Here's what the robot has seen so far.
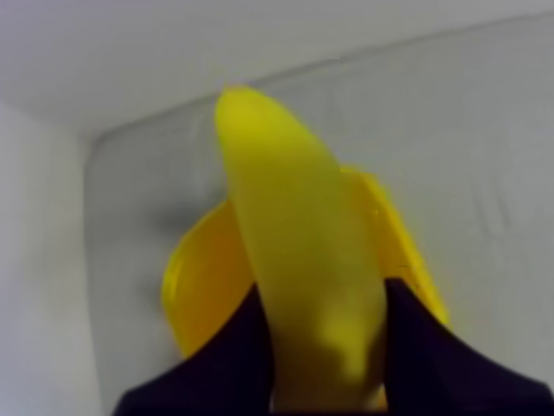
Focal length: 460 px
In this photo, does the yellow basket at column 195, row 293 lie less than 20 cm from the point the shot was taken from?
no

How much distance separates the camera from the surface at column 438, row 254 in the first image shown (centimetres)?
39.3 cm

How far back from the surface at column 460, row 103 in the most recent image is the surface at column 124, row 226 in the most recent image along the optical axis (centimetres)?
9.6 cm

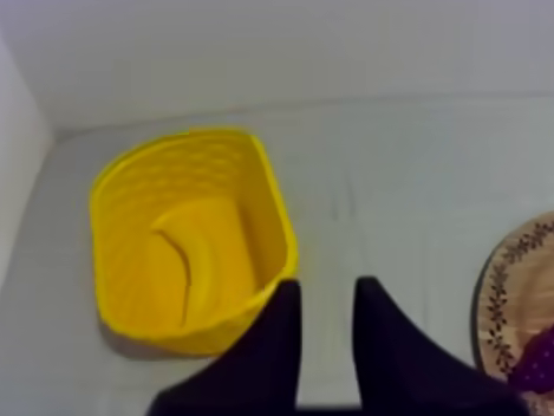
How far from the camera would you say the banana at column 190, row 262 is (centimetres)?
52.1 cm

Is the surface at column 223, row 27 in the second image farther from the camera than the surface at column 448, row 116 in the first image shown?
yes

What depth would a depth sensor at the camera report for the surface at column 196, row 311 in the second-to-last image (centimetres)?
35.0 cm

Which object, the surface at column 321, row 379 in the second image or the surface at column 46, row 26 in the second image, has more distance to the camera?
the surface at column 46, row 26 in the second image

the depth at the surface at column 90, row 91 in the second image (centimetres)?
64.5 cm

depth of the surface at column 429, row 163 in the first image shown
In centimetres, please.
41.1 cm

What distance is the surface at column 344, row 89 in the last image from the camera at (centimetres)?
65.6 cm

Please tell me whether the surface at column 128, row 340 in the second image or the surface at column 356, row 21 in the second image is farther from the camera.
the surface at column 356, row 21 in the second image

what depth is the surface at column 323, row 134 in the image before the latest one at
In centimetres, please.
45.6 cm

